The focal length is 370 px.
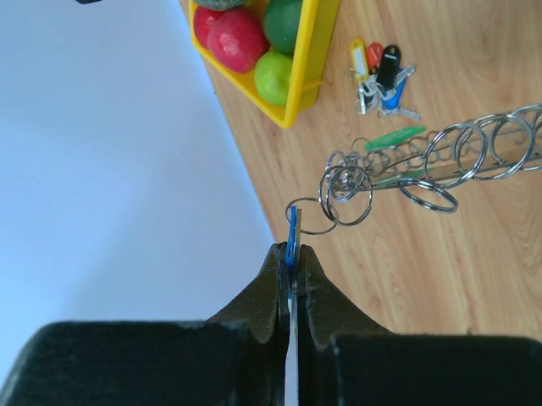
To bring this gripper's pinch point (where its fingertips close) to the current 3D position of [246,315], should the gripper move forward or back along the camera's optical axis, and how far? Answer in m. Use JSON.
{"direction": "back", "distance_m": 0.072}

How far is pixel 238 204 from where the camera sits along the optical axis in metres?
0.81

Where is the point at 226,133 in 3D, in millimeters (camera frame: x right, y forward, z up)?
(-93, 787, 148)

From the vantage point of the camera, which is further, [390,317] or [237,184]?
[237,184]

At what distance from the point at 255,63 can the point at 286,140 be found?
164mm

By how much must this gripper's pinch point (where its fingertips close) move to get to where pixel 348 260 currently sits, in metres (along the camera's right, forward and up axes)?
(0.125, 0.476, -0.080)

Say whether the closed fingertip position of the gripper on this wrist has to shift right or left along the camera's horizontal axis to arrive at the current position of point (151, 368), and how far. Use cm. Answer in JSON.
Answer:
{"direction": "left", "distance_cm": 2.0}

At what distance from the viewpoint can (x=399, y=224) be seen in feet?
1.59

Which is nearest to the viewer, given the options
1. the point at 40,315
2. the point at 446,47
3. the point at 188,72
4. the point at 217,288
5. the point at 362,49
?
the point at 446,47

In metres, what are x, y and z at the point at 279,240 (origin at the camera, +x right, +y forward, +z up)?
(0.019, 0.814, -0.084)

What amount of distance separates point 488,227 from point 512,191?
0.179 ft

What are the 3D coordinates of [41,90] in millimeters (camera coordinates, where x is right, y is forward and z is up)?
(-375, 625, 184)

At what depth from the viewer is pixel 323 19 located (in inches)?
15.83

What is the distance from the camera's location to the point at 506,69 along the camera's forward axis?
298 mm

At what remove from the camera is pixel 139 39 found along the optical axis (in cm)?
69.3

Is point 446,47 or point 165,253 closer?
point 446,47

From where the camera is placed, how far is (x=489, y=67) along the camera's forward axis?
30.9 centimetres

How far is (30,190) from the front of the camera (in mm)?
626

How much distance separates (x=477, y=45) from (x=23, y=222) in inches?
27.08

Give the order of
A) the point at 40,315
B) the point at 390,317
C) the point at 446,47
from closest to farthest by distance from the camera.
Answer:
the point at 446,47 → the point at 390,317 → the point at 40,315

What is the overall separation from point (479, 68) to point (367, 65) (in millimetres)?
127

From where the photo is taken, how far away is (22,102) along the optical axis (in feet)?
2.01

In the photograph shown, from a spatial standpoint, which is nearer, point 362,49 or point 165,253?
point 362,49

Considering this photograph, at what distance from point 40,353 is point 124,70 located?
0.74 meters

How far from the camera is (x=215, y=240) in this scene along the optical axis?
0.79 metres

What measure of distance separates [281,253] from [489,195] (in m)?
0.32

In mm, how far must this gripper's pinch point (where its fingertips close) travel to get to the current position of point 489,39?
283
